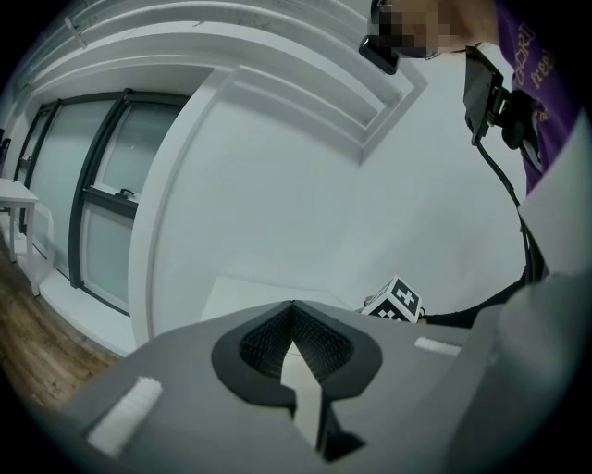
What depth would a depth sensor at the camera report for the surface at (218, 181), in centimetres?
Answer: The surface at (218, 181) is at a depth of 55 centimetres.
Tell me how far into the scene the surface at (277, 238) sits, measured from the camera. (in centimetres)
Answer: As far as I can tell, the surface at (277, 238) is 66 centimetres from the camera.
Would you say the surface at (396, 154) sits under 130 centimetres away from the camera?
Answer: Yes
